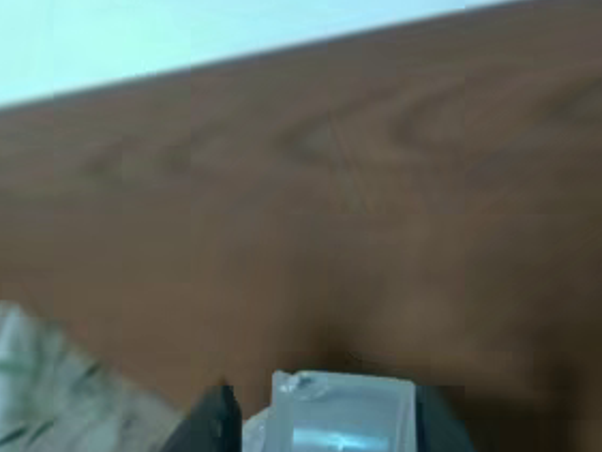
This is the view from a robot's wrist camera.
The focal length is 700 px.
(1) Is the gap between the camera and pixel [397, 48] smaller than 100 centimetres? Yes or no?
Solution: Yes.
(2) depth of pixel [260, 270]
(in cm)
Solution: 48.1 centimetres.
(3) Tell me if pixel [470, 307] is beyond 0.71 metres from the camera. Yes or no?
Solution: No.
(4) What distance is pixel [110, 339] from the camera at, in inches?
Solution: 20.3 inches.
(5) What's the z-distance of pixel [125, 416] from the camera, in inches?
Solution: 11.5 inches.
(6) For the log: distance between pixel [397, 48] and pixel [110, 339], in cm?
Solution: 30.5 centimetres.
